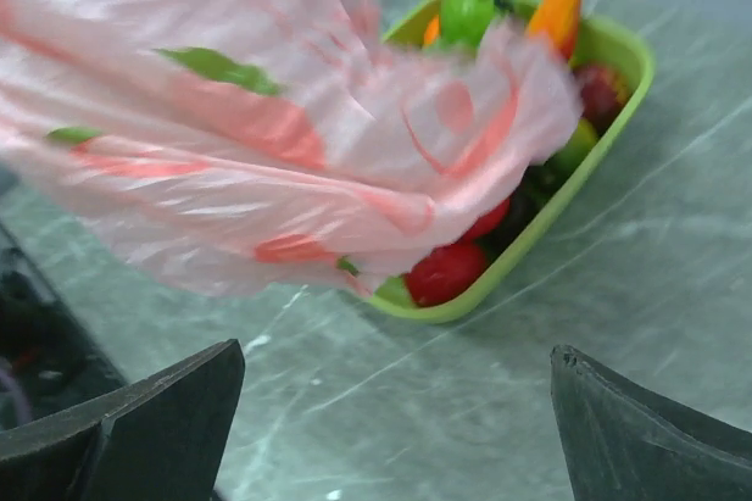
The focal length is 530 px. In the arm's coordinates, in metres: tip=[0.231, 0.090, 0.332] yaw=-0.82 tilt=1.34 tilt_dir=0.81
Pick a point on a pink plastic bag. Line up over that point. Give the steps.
Pink plastic bag: at (263, 146)
Where the gripper would land: (499, 485)
Offset right in the image ≈ -0.076 m
Offset up in the image ≈ 0.124 m
Image right, in the arm's axes = (cos(yaw), sin(yaw)) = (cos(-0.82), sin(-0.82)) = (0.682, -0.731)
Image up, in the arm's axes = (-sin(yaw), cos(yaw)) = (0.731, 0.682)
Move = offset right * image right + offset up * image up = -0.076 * (0.682, -0.731) + 0.124 * (0.731, 0.682) = (0.039, 0.140) m
Target = tip + move = (0.231, 0.090) + (0.039, 0.140) = (0.270, 0.230) m
Distance to move = sqrt(0.039^2 + 0.140^2) = 0.145 m
Lined up already (within 0.02 m)? 0.145 >= 0.02, so no
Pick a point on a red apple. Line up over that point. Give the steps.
Red apple: at (605, 90)
Where the gripper would land: (499, 485)
Offset right in the image ≈ 0.128 m
Offset up in the image ≈ 0.331 m
Image right, in the arm's axes = (cos(yaw), sin(yaw)) = (cos(-0.82), sin(-0.82)) = (0.682, -0.731)
Image up, in the arm's axes = (-sin(yaw), cos(yaw)) = (0.731, 0.682)
Move = offset right * image right + offset up * image up = 0.128 * (0.682, -0.731) + 0.331 * (0.731, 0.682) = (0.329, 0.132) m
Target = tip + move = (0.231, 0.090) + (0.329, 0.132) = (0.560, 0.222) m
Distance to move = sqrt(0.329^2 + 0.132^2) = 0.354 m
Lined up already (within 0.02 m)? 0.354 >= 0.02, so no
